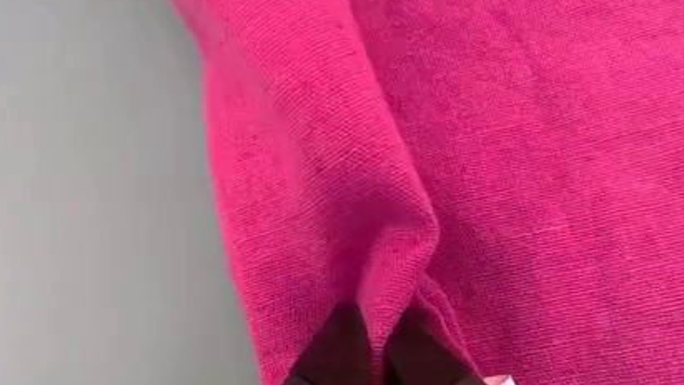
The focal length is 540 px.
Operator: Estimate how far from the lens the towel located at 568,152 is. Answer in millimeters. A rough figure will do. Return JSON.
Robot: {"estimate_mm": 141}
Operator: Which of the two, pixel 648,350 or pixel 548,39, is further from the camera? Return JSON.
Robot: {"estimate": "pixel 548,39"}
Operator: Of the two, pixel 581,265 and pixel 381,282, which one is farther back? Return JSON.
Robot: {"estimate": "pixel 581,265"}
